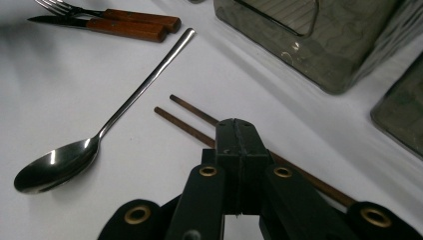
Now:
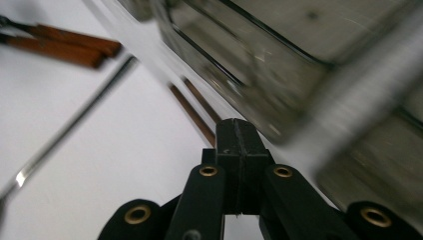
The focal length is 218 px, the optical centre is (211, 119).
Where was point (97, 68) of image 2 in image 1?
[162, 42]
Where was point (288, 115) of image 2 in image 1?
[348, 55]
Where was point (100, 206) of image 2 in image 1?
[175, 144]
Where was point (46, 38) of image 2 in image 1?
[116, 20]
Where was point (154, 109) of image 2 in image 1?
[214, 70]
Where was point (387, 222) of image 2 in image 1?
on the gripper
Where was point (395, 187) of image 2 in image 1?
on the gripper
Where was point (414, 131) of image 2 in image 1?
on the gripper
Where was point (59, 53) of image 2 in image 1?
[129, 30]
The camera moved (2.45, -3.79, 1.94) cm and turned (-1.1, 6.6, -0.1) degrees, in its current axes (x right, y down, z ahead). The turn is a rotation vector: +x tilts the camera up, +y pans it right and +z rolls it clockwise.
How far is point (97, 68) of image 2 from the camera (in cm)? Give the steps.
Same point in image 1: (162, 42)
Lens distortion: small
Corrected for the turn = (162, 42) rotated by (1.1, -6.6, 0.1) degrees = (134, 34)
Disparity in x = 134 − 97 = 37 px
Pixels from centre = 134 − 211 = -77 px
Depth = (focal length × move right − pixels from centre × move ahead) / disparity = (218 × 2.45 − (-77) × 1.94) / 37 = (534.1 − (-149.38)) / 37 = 683.48 / 37 = 18.5 cm
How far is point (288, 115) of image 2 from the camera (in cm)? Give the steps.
Same point in image 1: (348, 55)
Lens distortion: small
Corrected for the turn = (348, 55) rotated by (1.1, -6.6, 0.1) degrees = (316, 55)
Disparity in y = 55 − 115 = -60 px
Pixels from centre = 55 − 119 = -64 px
Depth = (focal length × move down − pixels from centre × move ahead) / disparity = (218 × (-3.79) − (-64) × 1.94) / (-60) = (-826.22 − (-124.16)) / (-60) = -702.06 / (-60) = 11.7 cm
